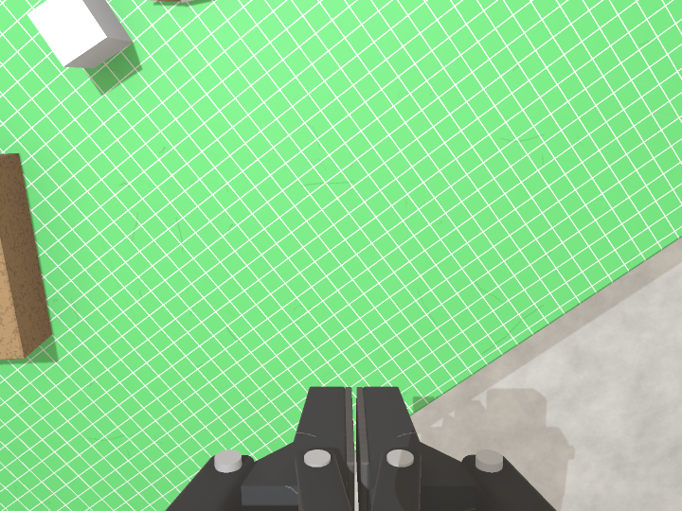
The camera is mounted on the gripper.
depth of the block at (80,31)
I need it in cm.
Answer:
Its depth is about 27.3 centimeters.
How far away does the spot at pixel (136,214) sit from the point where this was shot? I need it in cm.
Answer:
I'd estimate 33.1 centimeters.
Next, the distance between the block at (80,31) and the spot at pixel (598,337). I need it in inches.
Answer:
Straight line: 36.5 inches.
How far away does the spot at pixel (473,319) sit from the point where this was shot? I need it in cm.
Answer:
The depth is 34.8 centimeters.
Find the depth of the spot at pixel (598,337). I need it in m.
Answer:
It's 0.999 meters away.
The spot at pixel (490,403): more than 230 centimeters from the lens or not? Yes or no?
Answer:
No.
